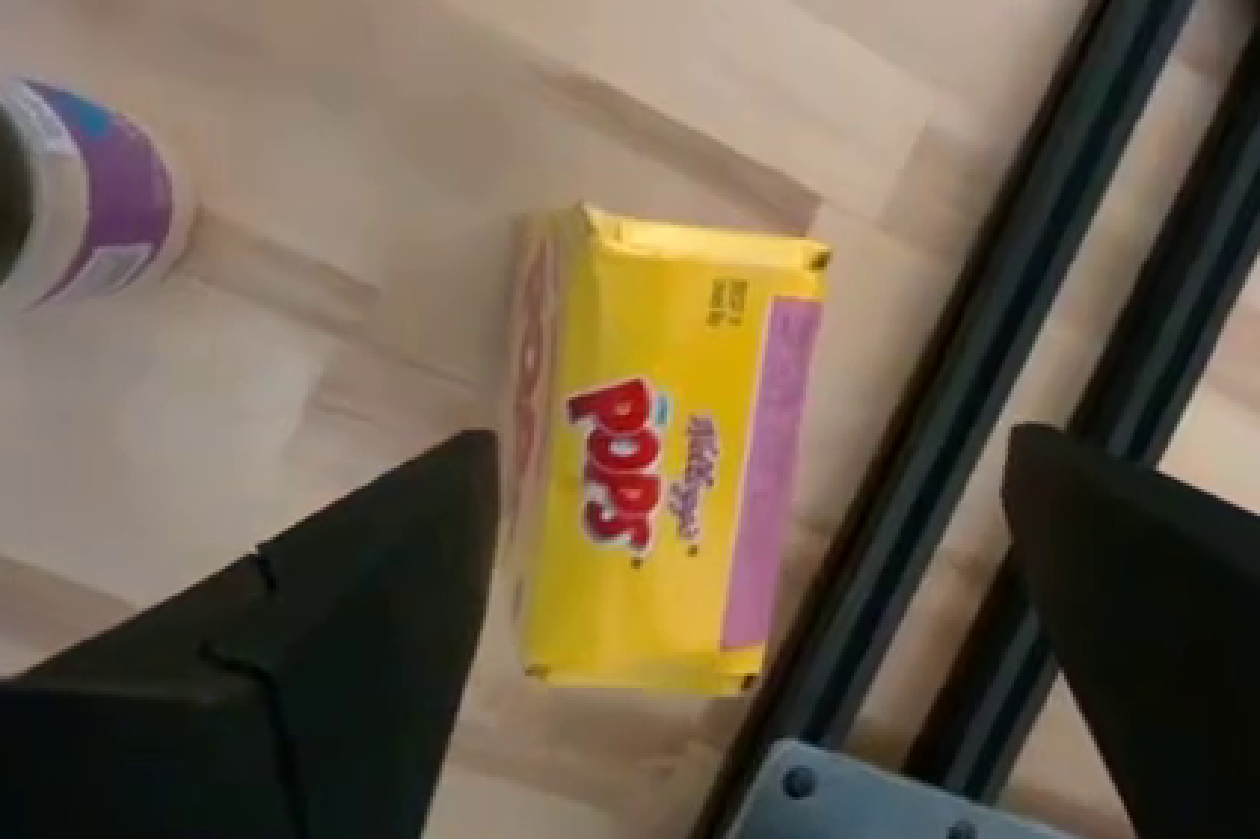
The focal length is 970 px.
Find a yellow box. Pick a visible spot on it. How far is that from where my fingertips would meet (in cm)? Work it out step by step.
Where the fingertips would meet: at (775, 486), depth ~ 10.9 cm
Yellow box: at (668, 315), depth ~ 14.0 cm
Forward = object depth - fingertip depth = 14.0 - 10.9 = 3.1 cm
Right of the fingertips ~ -1.2 cm
Down from the fingertips ~ -1.9 cm
Total distance = sqrt(forward**2 + right**2 + down**2) = sqrt(3.1**2 + (-1.2)**2 + (-1.9)**2) = 3.8 cm
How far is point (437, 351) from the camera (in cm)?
25.8
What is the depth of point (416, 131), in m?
0.251
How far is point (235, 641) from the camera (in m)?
0.062
